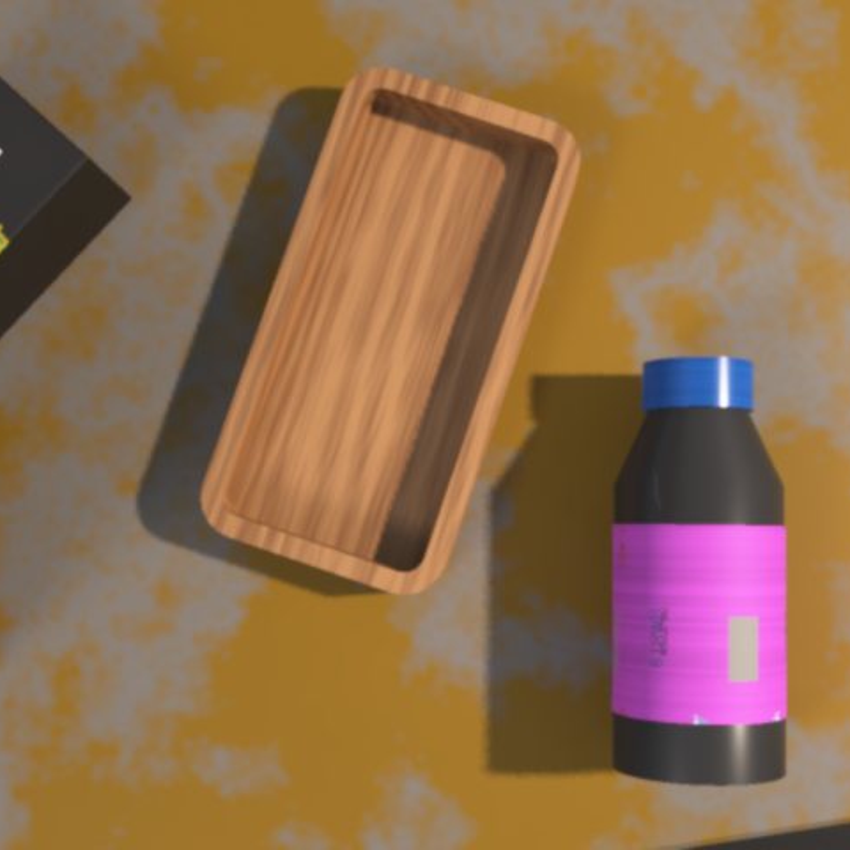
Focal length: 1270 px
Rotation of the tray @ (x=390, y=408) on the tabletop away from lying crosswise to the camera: 71°
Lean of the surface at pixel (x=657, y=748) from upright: 54°
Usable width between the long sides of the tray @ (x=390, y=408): 58 millimetres
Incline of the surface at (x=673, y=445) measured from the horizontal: 37°
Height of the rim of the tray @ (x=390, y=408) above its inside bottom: 14 millimetres
